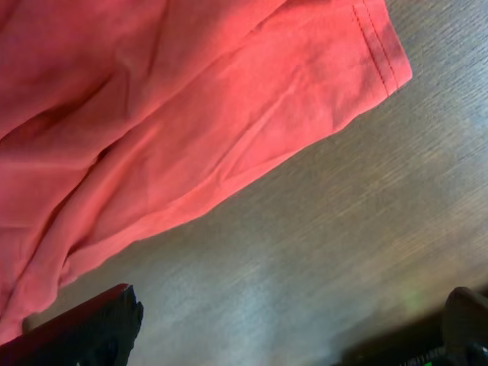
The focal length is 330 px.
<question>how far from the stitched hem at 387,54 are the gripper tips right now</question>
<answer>That's about 5.4 in.</answer>
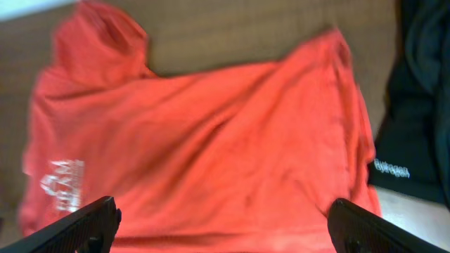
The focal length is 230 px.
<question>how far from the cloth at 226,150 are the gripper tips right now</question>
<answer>That's about 11.3 in.</answer>
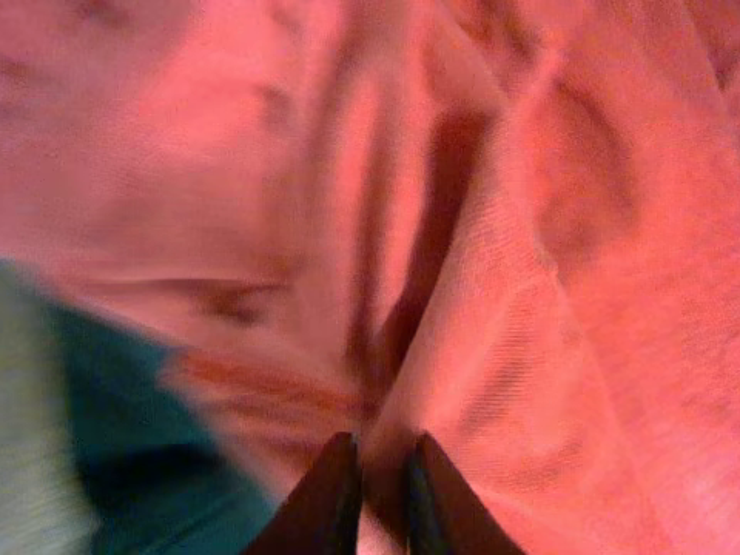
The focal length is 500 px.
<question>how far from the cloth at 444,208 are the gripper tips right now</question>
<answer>That's about 2.2 in.</answer>
